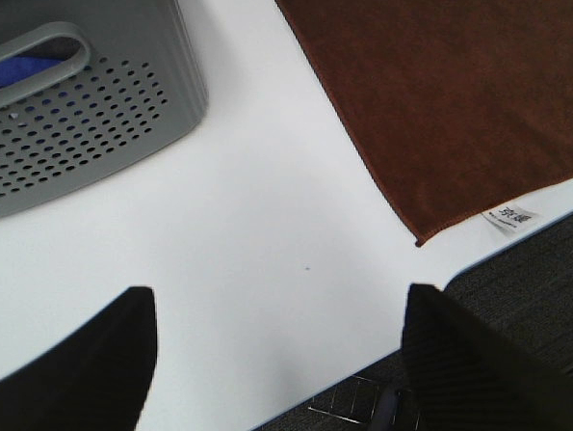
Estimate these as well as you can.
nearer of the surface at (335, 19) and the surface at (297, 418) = the surface at (335, 19)
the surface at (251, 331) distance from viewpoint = 33.3 cm
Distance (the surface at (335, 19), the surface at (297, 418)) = 81.5 cm
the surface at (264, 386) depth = 32.0 cm
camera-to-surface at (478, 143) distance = 37.2 cm
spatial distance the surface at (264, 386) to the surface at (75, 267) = 16.7 cm
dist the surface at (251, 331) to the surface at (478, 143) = 22.4 cm
